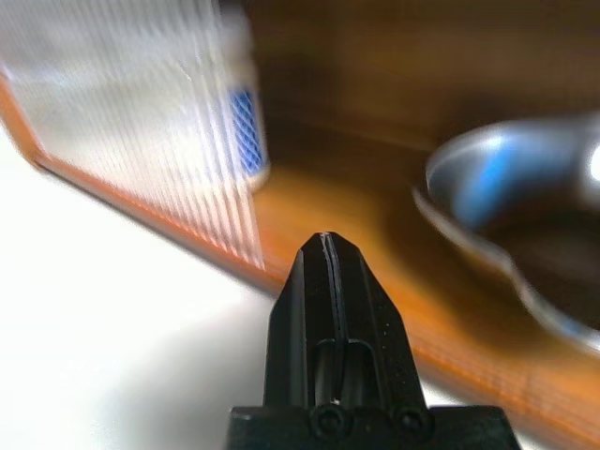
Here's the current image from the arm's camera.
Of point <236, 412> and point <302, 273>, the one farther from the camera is point <302, 273>.
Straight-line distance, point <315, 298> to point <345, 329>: 10 millimetres.
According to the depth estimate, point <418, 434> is 59 millimetres from the camera.
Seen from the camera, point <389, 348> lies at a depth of 69 millimetres.
